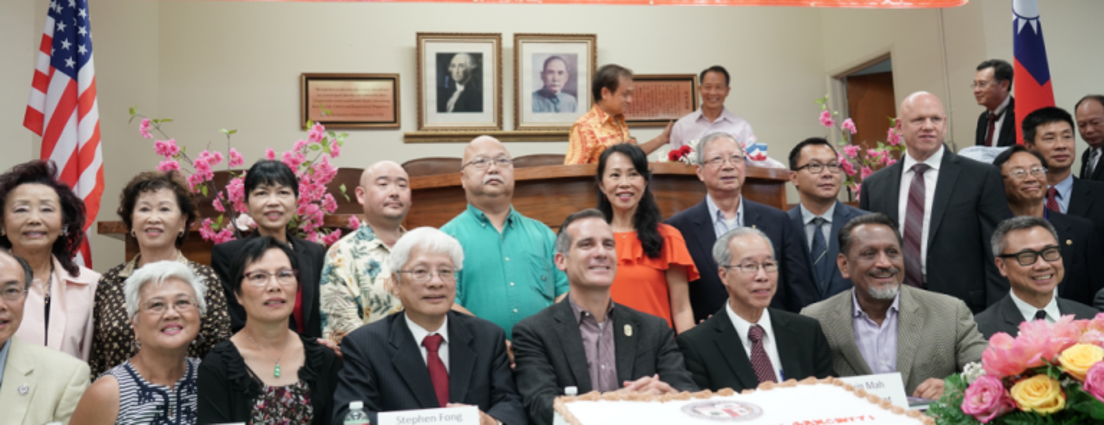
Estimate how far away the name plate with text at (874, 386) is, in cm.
234.6
